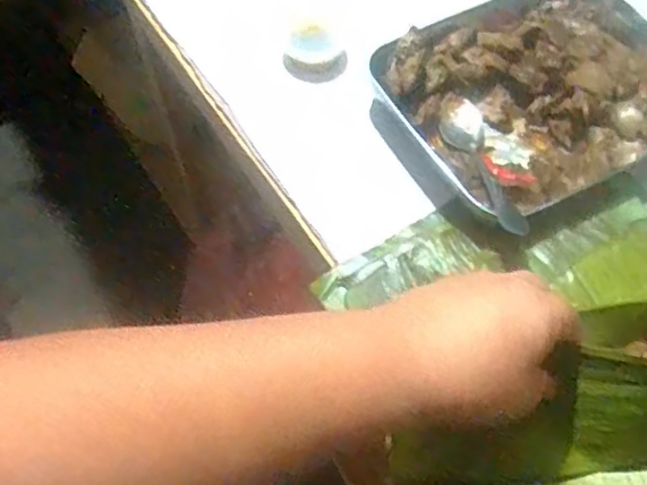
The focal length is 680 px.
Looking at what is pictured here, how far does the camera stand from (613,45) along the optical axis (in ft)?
1.894

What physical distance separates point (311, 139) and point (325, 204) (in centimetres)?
7.9

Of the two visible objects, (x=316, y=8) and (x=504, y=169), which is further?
(x=316, y=8)

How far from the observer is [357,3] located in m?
0.789

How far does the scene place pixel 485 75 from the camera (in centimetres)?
57.2

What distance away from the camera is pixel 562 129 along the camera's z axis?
558mm

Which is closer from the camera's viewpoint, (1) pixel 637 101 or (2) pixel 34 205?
(1) pixel 637 101

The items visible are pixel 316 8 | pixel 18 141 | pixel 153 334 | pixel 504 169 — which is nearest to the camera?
pixel 153 334

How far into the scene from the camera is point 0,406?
24.9 centimetres

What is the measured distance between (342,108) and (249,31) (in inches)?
5.47

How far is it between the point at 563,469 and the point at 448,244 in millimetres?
174

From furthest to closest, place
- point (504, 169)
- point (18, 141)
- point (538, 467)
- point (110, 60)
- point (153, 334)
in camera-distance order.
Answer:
point (18, 141) → point (110, 60) → point (504, 169) → point (538, 467) → point (153, 334)

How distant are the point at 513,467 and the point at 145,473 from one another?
0.768ft

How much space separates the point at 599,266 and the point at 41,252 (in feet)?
5.644

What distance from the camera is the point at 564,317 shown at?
0.355 m

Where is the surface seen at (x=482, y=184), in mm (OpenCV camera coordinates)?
(123, -45, 517)

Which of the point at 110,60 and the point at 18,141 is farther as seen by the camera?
the point at 18,141

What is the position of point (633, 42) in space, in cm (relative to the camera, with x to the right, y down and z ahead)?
(27.4, -17.7, 58.6)

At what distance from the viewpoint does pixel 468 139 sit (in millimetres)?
550

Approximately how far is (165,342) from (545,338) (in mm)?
186

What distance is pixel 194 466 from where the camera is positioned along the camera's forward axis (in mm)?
268

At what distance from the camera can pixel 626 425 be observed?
402mm

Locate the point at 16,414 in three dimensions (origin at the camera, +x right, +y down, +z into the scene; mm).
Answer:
(-110, 62, 247)
